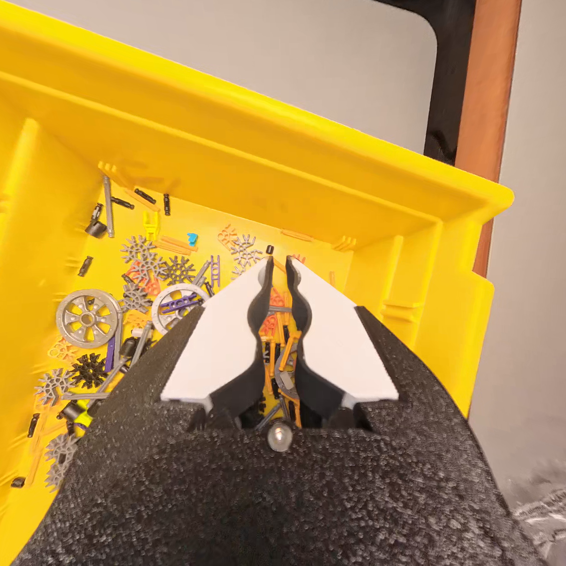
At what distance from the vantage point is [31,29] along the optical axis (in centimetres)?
6.9

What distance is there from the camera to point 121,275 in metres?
0.163

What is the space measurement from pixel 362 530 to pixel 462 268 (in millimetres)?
95

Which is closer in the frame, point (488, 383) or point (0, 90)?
point (0, 90)

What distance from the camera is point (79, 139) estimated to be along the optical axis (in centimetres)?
12.1

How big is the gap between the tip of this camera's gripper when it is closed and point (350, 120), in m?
0.125

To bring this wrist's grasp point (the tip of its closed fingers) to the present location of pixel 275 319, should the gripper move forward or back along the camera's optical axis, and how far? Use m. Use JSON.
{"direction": "forward", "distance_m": 0.020}

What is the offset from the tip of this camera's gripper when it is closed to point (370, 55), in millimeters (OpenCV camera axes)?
(67, -162, 31)

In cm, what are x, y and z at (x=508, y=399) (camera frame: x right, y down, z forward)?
(12.0, 6.2, 12.6)

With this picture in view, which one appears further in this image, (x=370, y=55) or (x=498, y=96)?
(x=370, y=55)

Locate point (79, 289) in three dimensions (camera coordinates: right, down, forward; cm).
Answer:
(-13.7, 0.4, 16.0)

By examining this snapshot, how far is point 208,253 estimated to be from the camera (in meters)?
0.170

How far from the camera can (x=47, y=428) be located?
0.156 meters

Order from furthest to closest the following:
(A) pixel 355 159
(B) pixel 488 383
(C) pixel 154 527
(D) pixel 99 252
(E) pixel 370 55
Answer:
(E) pixel 370 55
(D) pixel 99 252
(B) pixel 488 383
(A) pixel 355 159
(C) pixel 154 527

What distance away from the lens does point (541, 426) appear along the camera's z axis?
0.127 m

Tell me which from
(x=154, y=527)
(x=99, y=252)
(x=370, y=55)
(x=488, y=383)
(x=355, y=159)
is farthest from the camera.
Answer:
(x=370, y=55)

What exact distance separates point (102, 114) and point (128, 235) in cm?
8.2

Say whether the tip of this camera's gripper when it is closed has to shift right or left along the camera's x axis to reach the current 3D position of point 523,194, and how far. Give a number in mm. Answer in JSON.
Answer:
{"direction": "right", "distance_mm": 131}

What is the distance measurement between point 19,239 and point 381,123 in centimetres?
24.1

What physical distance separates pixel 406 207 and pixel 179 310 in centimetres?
14.7

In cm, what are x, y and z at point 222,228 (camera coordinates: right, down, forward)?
(-4.4, -4.0, 17.2)

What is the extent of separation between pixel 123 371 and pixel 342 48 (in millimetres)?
283

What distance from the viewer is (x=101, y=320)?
0.156 meters

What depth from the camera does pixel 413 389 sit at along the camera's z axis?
6.5 cm

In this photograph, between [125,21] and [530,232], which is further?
[125,21]

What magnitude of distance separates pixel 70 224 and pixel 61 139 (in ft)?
0.153

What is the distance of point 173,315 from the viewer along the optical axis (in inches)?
6.28
